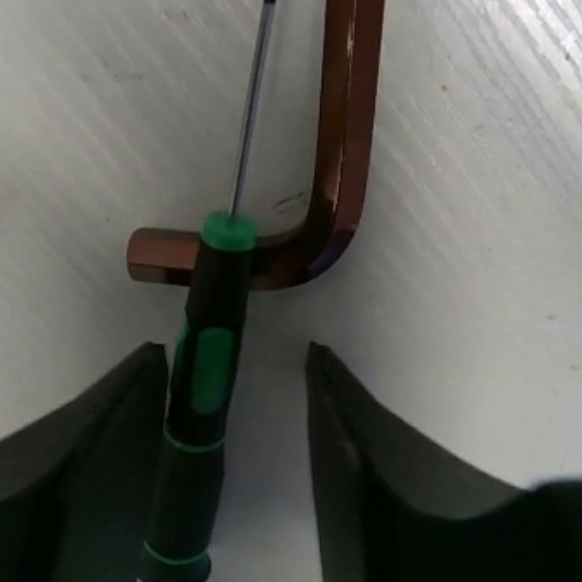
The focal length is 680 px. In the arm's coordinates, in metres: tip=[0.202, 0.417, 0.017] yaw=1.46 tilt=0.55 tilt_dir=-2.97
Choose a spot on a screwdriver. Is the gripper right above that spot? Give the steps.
Screwdriver: pixel (207, 350)
Going straight down, the gripper lands at: (235, 362)
Error right in the picture ≈ -0.001 m
Error up in the picture ≈ 0.012 m
Picture right, in the arm's axes = (cos(yaw), sin(yaw)) = (cos(1.46), sin(1.46)) = (0.111, 0.994)
Picture up, in the arm's axes = (-sin(yaw), cos(yaw)) = (-0.994, 0.111)
Move = error right * picture right + error up * picture up = -0.001 * (0.111, 0.994) + 0.012 * (-0.994, 0.111) = (-0.012, 0.000) m
New position = tip + move = (0.202, 0.417) + (-0.012, 0.000) = (0.190, 0.417) m
Length of the move = sqrt((-0.012)^2 + 0.000^2) = 0.012 m
Lined up (within 0.02 m)? 0.012 < 0.02, so yes
